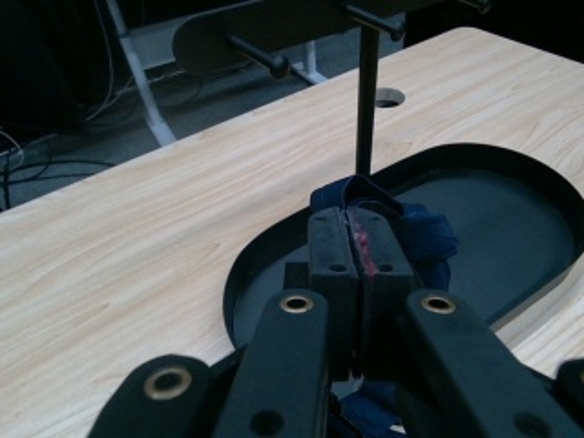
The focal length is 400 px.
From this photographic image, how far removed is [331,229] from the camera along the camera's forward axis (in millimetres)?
100

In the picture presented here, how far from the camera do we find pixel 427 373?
0.061m

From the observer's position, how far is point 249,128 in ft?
1.538

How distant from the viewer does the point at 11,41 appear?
1262 millimetres

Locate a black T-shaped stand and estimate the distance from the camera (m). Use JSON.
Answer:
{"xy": [365, 101], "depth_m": 0.265}

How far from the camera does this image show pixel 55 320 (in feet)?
1.010

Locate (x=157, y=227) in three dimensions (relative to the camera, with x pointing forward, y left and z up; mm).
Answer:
(369, 123, -8)

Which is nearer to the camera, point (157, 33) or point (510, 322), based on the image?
point (510, 322)

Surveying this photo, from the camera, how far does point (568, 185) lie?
31.5cm

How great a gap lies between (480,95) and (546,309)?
0.298 meters

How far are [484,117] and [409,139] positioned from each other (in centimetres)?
9.7

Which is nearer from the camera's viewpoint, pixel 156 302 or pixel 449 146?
pixel 156 302

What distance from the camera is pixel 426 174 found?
0.377 metres

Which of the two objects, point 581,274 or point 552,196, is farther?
point 552,196

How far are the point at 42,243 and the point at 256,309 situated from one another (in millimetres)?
218

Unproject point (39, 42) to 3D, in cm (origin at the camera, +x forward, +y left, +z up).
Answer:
(121.9, 76.6, 53.4)

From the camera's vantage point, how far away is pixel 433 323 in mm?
65

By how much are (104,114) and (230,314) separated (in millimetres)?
1812

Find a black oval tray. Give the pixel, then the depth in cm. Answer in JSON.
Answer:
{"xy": [510, 219], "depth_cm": 33.1}
